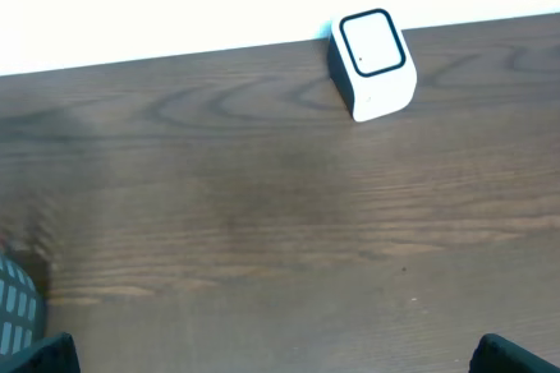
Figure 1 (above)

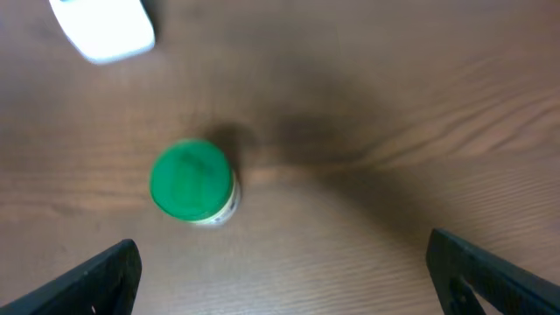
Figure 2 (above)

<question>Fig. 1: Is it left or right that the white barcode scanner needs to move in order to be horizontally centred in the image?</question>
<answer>Left.</answer>
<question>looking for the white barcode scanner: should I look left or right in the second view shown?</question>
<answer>Left.</answer>
